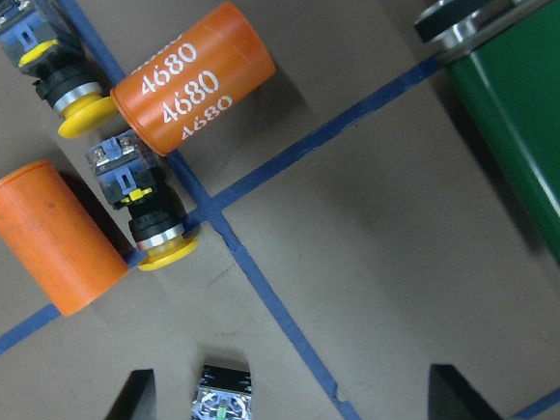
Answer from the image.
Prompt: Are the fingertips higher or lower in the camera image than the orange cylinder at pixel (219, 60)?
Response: lower

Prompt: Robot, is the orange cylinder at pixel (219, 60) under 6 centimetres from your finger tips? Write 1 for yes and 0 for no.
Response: 0

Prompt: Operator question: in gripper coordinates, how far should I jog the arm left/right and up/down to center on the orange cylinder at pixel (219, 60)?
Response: 3.1 centimetres to the left; 12.9 centimetres up

